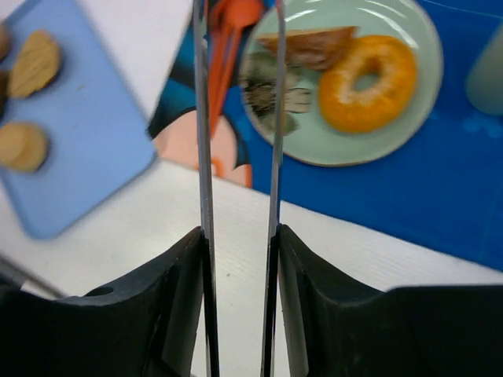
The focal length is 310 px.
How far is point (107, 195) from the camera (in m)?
0.394
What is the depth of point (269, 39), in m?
0.345
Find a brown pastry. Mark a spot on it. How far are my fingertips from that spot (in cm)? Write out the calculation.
Where the fingertips would meet: at (242, 231), depth: about 14.9 cm
Brown pastry: at (37, 63), depth: about 41.4 cm
Forward = object depth - fingertip depth = 41.4 - 14.9 = 26.5 cm
Right of the fingertips: about -28.6 cm
Down from the fingertips: about -19.1 cm
Total distance = sqrt(forward^2 + right^2 + down^2) = sqrt(26.5^2 + (-28.6)^2 + (-19.1)^2) = 43.4 cm
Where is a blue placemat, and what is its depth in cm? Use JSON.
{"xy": [432, 194], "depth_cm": 30.2}
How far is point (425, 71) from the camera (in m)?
0.305
